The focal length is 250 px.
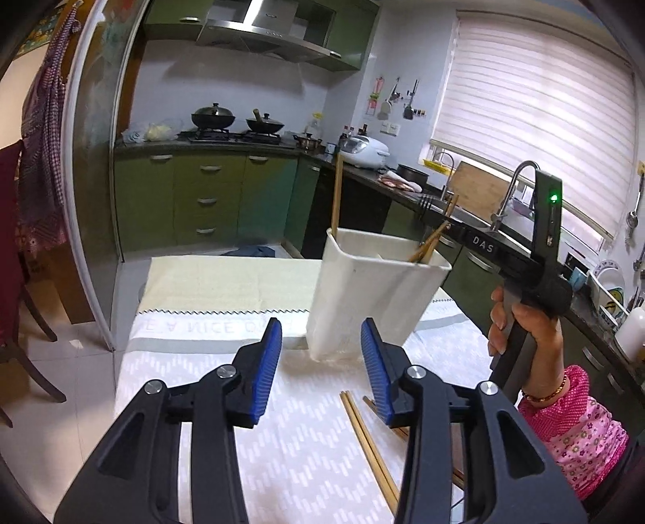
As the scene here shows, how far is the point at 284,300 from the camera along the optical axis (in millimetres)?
394

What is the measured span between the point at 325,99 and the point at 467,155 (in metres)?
1.50

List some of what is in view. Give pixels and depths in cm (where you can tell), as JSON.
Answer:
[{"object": "white patterned cloth", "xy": [193, 362], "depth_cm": 25.3}, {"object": "fork tines", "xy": [426, 200]}, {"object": "white utensil holder", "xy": [374, 290], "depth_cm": 24.9}]

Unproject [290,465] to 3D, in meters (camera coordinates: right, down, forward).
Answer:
(-0.029, 0.194, 0.181)

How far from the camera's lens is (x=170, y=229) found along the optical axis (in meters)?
1.45

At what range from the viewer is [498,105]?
3.273 feet

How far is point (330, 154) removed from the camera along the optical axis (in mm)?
1840

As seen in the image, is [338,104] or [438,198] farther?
[338,104]

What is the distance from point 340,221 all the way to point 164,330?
1.25 m

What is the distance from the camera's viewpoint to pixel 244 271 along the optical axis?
435 mm

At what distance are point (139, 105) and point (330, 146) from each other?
163.6 centimetres

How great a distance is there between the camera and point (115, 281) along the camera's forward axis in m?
1.15

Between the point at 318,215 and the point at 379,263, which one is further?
the point at 318,215

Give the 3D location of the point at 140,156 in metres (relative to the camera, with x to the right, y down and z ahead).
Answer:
(-1.057, -0.634, 1.076)

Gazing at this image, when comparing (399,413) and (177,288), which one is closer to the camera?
(399,413)

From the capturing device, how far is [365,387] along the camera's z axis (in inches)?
11.16

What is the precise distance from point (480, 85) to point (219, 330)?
6.173 ft

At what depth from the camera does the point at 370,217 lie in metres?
1.23
